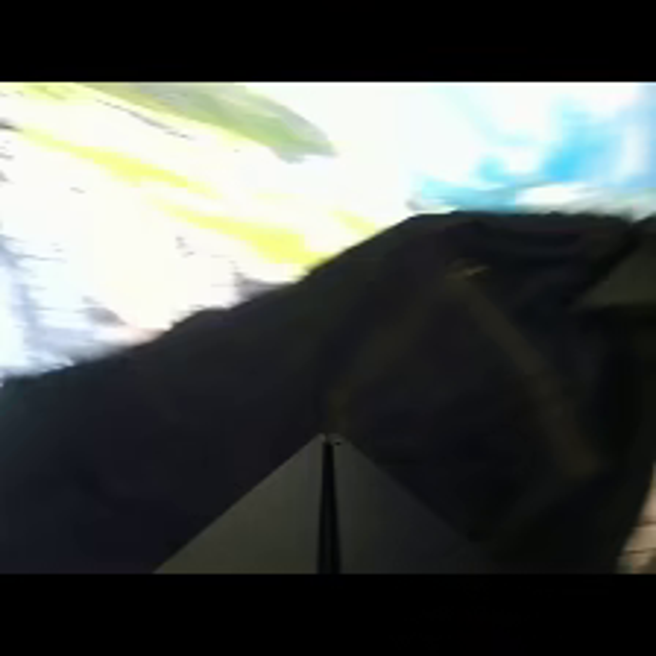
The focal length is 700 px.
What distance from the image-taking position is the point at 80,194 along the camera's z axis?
30.7cm

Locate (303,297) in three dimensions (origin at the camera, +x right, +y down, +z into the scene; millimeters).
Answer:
(-1, -21, 346)

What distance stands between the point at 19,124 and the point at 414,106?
220mm

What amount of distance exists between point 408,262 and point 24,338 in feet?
0.643

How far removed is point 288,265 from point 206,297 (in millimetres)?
47

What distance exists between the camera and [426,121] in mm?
410

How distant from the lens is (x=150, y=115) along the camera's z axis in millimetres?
332

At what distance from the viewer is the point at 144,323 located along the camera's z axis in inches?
12.06

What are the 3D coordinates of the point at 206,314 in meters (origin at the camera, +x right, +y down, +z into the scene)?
(-0.045, -0.011, 0.320)

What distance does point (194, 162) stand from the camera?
0.336 meters

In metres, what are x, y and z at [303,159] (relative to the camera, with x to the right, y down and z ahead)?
(-0.001, -0.094, 0.366)

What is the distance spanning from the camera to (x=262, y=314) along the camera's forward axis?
13.14 inches

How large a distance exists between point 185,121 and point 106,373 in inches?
5.09

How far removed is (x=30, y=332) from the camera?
28.5 centimetres

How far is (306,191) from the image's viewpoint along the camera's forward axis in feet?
1.185

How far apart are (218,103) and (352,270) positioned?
0.352ft

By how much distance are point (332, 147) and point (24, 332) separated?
0.187m

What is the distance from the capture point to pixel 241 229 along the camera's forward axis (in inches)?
13.33
